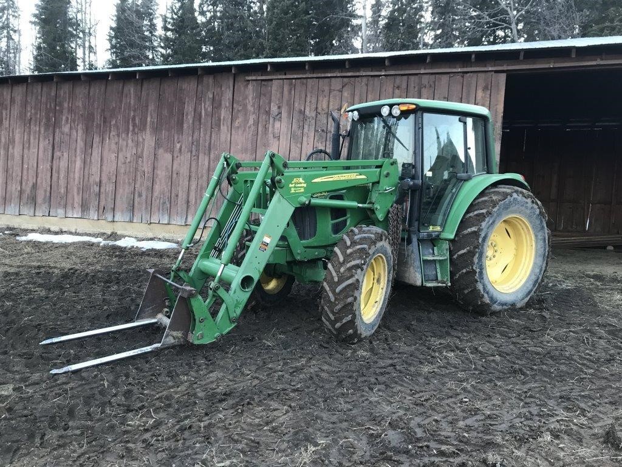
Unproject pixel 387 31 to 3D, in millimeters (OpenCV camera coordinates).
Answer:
(4342, -11470, 28094)

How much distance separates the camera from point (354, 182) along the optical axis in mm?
4738

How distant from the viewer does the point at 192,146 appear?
1030cm

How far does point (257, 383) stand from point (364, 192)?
228 cm

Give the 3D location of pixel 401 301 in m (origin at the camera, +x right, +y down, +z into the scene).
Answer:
(1.07, 0.80, 5.80)

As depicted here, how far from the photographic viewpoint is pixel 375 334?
4.64 m

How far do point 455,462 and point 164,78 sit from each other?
9.78 meters

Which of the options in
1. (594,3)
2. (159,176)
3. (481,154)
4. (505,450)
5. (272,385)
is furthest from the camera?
(594,3)

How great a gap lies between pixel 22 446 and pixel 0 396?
0.72 metres

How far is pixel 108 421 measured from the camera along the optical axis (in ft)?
9.88

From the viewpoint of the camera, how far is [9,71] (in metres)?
38.3

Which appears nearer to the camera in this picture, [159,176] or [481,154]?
[481,154]

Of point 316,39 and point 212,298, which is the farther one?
point 316,39

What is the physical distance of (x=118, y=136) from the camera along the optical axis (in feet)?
35.8

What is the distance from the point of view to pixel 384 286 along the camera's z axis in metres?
4.65

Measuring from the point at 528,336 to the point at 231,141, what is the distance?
278 inches

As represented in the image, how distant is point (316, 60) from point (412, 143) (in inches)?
177

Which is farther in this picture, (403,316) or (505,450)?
(403,316)

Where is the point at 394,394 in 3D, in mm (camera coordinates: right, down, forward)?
(593, 1145, 3502)

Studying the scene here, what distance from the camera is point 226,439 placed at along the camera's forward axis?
2.86m

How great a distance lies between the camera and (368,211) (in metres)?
5.05

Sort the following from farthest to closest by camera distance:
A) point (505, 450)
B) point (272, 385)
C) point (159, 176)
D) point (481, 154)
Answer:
point (159, 176)
point (481, 154)
point (272, 385)
point (505, 450)

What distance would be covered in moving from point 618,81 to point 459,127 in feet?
21.7
